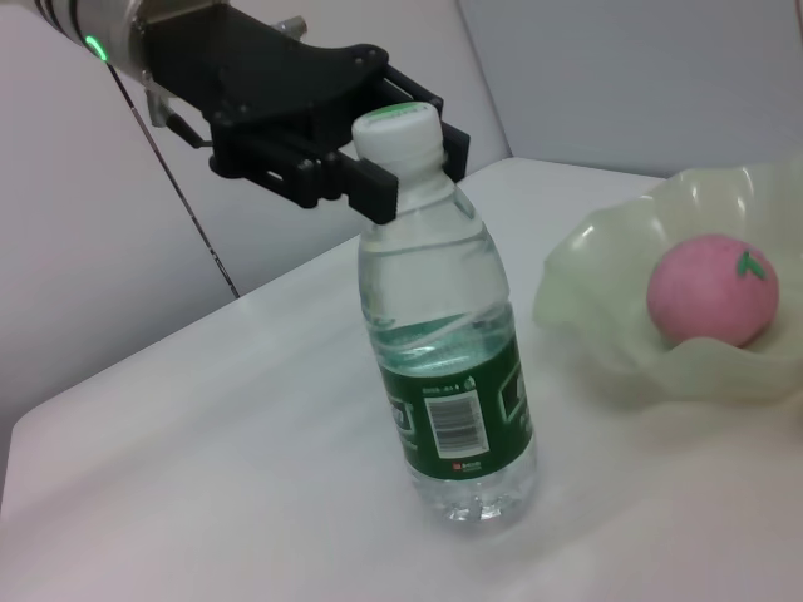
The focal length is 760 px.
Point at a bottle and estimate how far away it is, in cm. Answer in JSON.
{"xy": [446, 339], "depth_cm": 30.4}
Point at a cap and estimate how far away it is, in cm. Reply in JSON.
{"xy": [394, 126], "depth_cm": 28.3}
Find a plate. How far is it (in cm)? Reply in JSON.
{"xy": [604, 314], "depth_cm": 46.0}
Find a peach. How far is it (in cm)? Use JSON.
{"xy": [710, 287], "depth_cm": 39.1}
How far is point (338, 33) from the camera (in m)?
0.793
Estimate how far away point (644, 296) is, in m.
0.478
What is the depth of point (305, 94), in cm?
30.2
